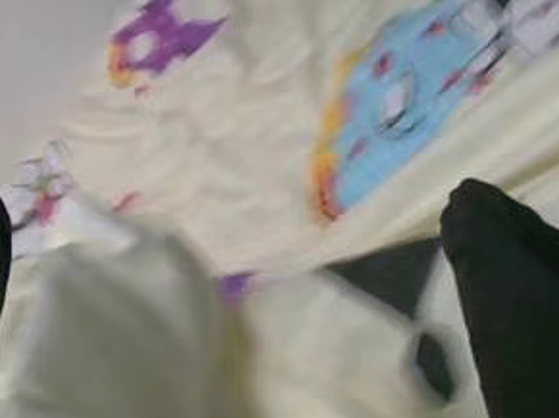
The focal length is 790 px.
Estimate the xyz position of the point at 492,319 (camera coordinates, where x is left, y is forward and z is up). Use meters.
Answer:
(-0.025, 0.100, -0.013)

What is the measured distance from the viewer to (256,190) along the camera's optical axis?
0.47 metres

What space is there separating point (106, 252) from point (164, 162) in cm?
34.7

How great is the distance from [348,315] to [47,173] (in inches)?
20.12

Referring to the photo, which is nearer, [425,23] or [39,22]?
[425,23]

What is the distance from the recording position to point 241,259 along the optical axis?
431 millimetres

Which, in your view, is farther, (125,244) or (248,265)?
(248,265)

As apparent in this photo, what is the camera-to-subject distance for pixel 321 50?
505mm

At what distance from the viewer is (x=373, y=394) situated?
20.3 centimetres

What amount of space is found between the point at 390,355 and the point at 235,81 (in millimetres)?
383

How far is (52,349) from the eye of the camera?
17.1cm

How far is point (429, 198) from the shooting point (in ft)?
1.09

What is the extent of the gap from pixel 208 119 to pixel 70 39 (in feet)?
1.08

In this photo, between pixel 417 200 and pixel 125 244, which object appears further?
pixel 417 200

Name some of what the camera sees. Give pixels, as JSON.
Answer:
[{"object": "cream duvet", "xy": [127, 411]}]

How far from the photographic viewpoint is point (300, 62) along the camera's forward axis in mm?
517

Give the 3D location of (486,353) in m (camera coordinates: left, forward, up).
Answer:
(-0.024, 0.101, -0.017)

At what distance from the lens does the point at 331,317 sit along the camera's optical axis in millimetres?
230
